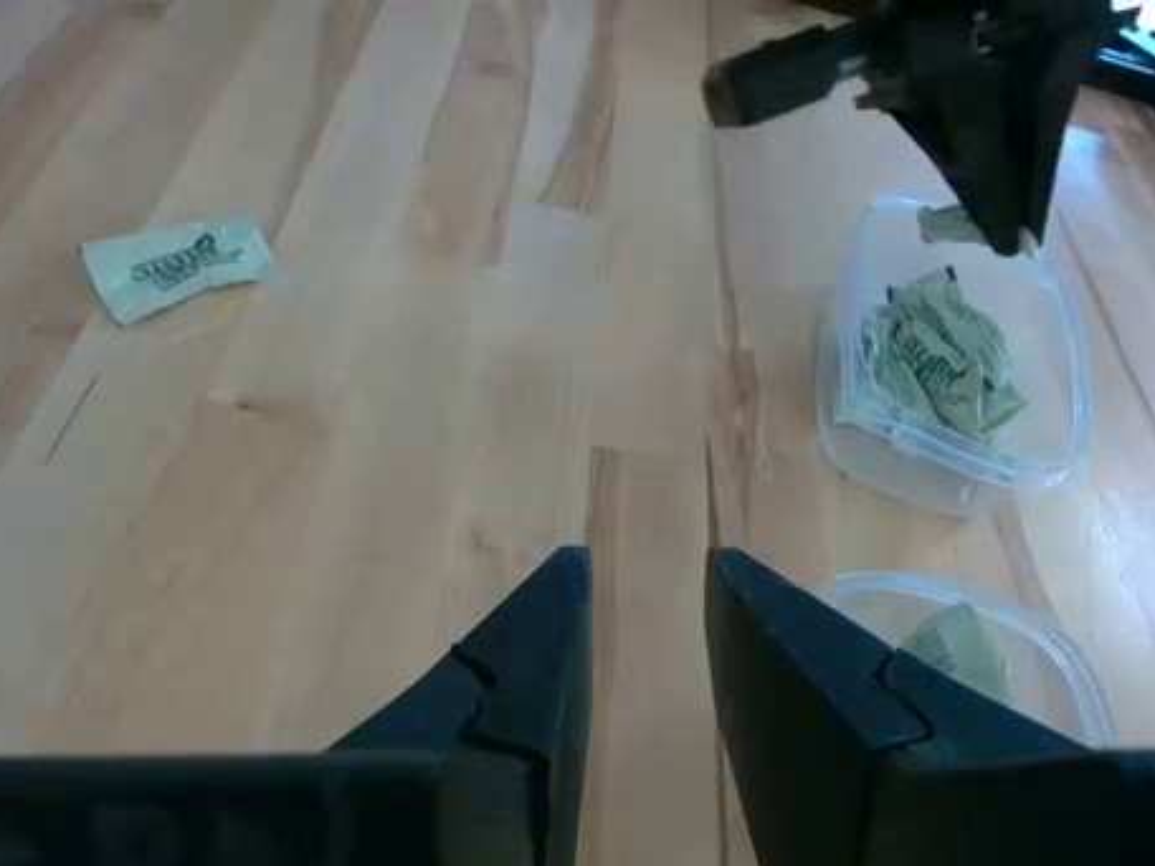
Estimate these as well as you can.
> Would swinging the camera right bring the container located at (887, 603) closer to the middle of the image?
Yes.
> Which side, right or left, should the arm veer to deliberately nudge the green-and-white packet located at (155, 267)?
Left.
